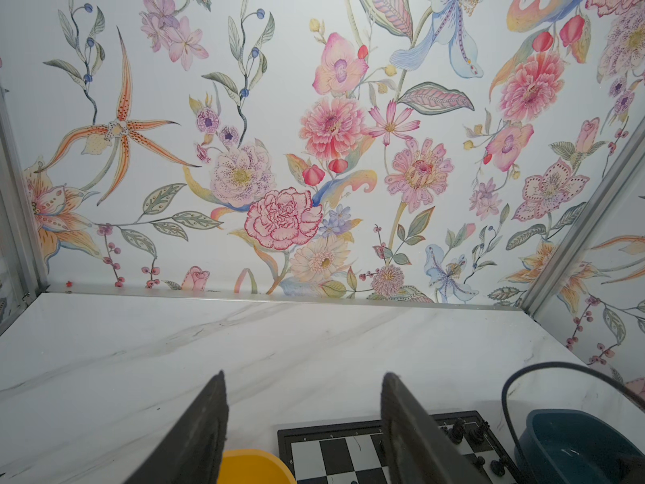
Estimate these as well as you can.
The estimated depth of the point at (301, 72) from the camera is forty-five centimetres.
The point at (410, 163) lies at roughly fifty-eight centimetres from the camera.
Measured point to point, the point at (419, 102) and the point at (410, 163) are eleven centimetres apart.
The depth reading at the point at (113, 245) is forty-nine centimetres.
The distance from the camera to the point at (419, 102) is fifty-two centimetres.
